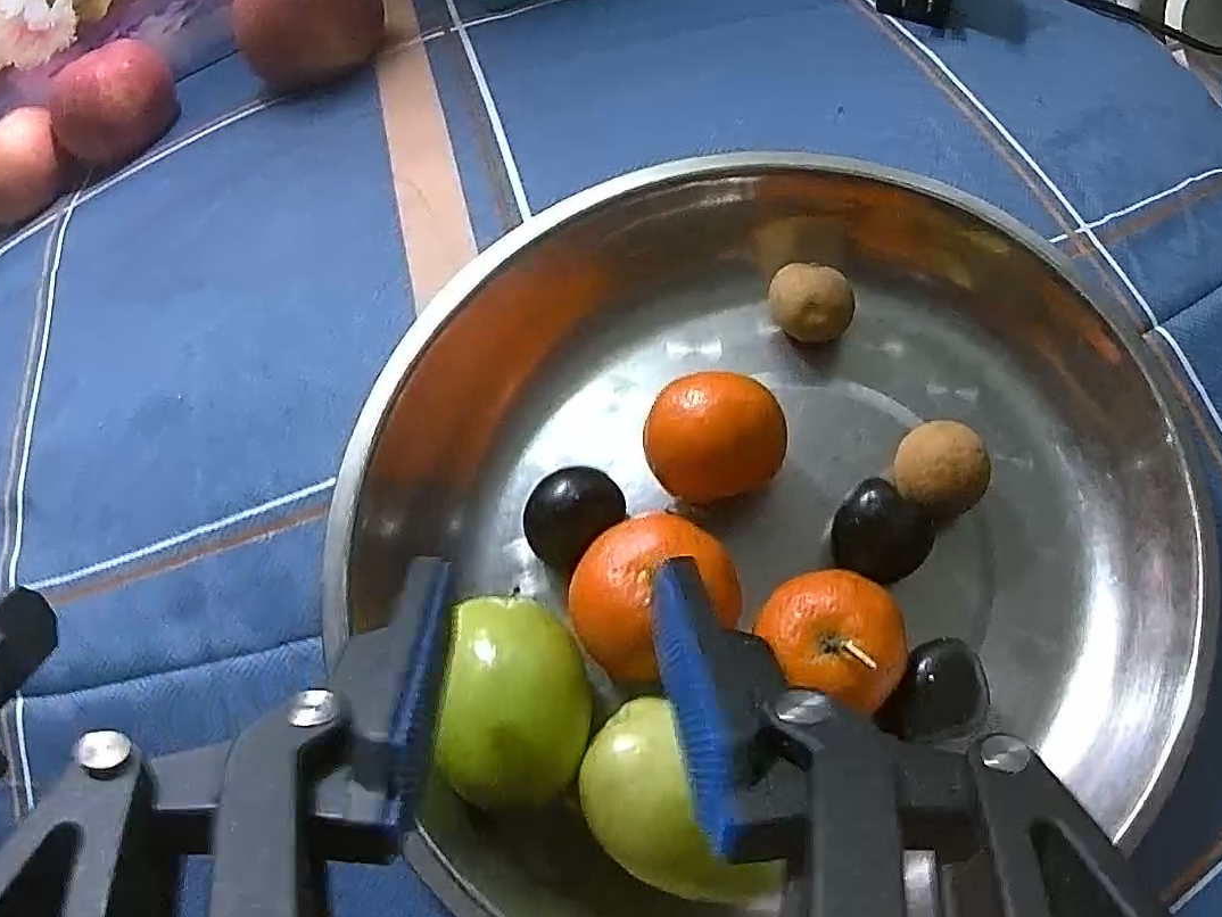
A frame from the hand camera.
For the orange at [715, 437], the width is 4 centimetres.
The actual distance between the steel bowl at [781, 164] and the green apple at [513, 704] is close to 16 centimetres.
